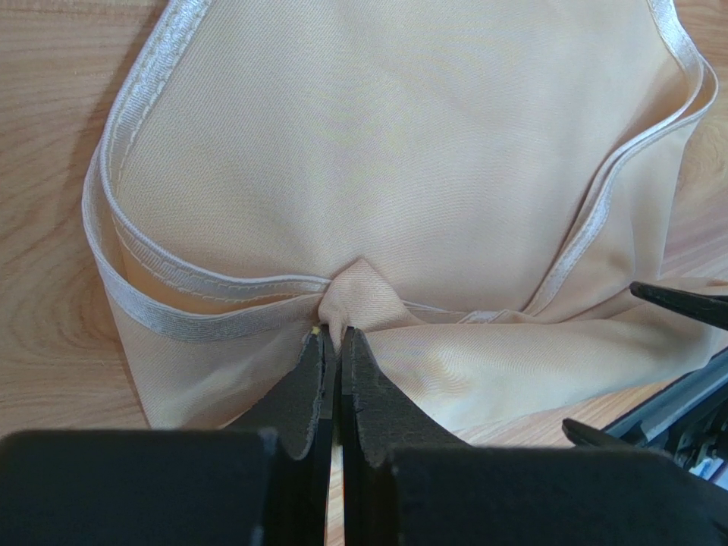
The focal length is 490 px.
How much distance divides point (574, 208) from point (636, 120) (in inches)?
2.07

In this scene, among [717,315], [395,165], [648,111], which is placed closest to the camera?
[395,165]

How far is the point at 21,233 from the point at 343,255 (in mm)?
87

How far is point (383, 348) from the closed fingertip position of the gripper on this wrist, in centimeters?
1.6

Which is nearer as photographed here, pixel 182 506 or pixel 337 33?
pixel 182 506

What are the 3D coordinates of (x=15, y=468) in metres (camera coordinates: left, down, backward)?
(0.023, 0.013, -0.030)

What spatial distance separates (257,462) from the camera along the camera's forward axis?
32 millimetres

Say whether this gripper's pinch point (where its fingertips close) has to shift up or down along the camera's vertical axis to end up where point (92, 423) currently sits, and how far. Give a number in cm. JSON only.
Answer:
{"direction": "down", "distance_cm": 1.9}

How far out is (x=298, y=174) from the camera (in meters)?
0.139

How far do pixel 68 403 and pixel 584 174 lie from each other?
213mm

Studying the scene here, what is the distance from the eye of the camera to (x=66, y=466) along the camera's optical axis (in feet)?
0.100

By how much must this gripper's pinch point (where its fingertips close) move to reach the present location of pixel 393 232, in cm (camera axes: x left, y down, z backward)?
(-1.7, -3.4, -1.8)

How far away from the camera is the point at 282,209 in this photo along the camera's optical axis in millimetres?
139

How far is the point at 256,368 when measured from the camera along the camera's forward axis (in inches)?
5.79

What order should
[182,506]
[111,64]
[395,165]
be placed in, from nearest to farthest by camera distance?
1. [182,506]
2. [111,64]
3. [395,165]

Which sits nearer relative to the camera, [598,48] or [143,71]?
[143,71]

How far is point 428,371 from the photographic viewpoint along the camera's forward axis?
160mm

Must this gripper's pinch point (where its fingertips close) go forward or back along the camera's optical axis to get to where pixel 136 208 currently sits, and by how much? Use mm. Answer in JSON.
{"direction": "back", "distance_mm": 33}

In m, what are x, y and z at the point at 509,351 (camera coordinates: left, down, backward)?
(-0.052, 0.028, -0.178)

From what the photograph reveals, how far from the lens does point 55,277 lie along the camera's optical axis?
0.355 ft

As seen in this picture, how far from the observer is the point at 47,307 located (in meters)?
0.109

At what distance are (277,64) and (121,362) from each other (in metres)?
0.087

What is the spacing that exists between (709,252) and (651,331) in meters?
0.179

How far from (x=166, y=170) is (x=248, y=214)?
25mm

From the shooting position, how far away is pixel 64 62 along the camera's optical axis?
97 millimetres

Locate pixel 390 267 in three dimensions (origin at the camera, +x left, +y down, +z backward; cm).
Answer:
(-0.9, -0.2, -17.1)

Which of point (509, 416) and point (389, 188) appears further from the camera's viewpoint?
point (509, 416)
